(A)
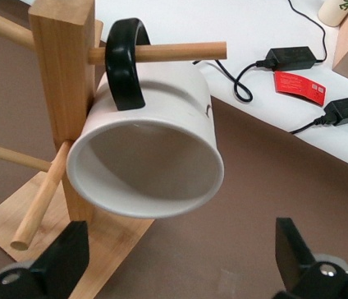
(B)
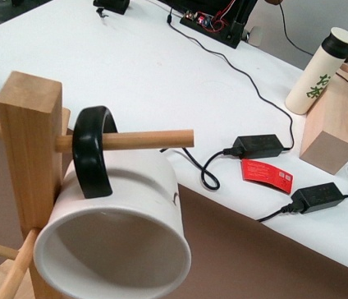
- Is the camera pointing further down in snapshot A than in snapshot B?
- yes
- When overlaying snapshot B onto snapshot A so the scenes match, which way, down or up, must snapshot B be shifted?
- up
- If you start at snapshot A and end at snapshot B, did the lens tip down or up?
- up
